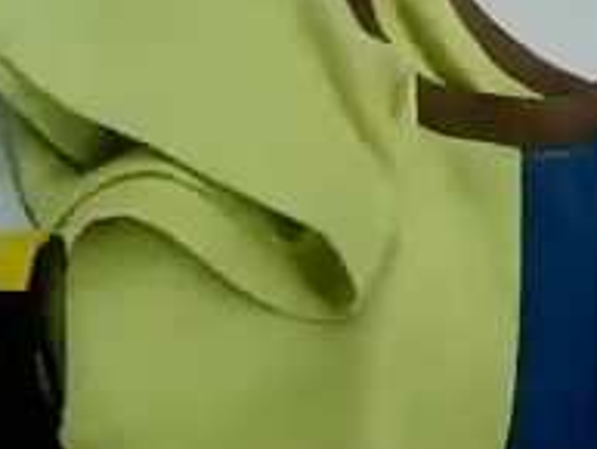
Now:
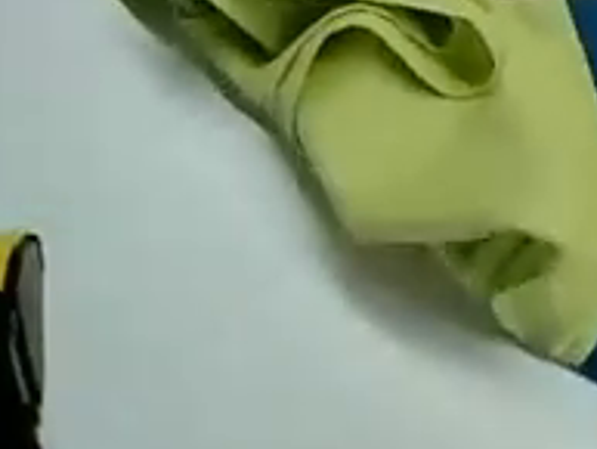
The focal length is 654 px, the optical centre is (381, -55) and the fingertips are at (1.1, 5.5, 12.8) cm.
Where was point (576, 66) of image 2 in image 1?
[503, 279]
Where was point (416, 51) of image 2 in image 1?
[245, 246]
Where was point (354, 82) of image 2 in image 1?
[143, 270]
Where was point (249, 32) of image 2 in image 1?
[42, 132]
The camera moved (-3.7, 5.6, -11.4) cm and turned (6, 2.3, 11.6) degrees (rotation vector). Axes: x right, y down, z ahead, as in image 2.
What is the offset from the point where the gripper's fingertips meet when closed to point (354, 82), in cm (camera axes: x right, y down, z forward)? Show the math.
Same point in image 1: (143, 270)
Lens distortion: too large to triangulate
Depth ≈ 25.1 cm
Right of the camera = (x - centre x) · depth / focal length = (354 - 381) · 25.1 / 654 = -1.0 cm
Down from the camera = (y - centre y) · depth / focal length = (82 - (-55)) · 25.1 / 654 = 5.3 cm
Offset = (right, down, depth) - fingertips = (-1.0, 5.3, 25.1) - (1.1, 5.5, 12.8) = (-2.1, -0.2, 12.3) cm
Between the fingers? no
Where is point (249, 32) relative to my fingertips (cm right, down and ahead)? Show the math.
Same point in image 1: (42, 132)
Lens distortion: too large to triangulate
Depth ≈ 27.4 cm
Right of the camera ≈ -5.7 cm
Down from the camera ≈ 3.7 cm
Offset = (right, down, depth) - fingertips = (-5.7, 3.7, 27.4) - (1.1, 5.5, 12.8) = (-6.8, -1.8, 14.6) cm
Between the fingers? no
